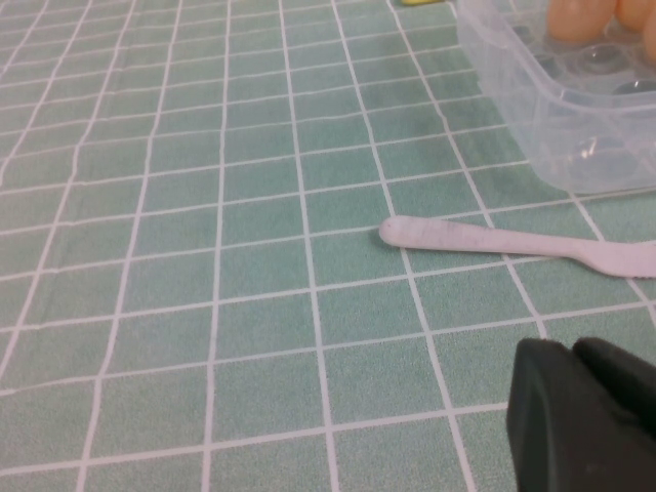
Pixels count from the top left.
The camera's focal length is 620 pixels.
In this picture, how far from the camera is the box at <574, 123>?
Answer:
12.0 in
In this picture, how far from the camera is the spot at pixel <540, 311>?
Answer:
11.1 in
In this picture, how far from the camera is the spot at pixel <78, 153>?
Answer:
17.3 in
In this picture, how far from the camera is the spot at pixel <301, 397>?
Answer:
10.3 in
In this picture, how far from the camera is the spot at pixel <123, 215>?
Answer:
14.9 in
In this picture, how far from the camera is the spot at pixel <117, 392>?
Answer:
10.9 in
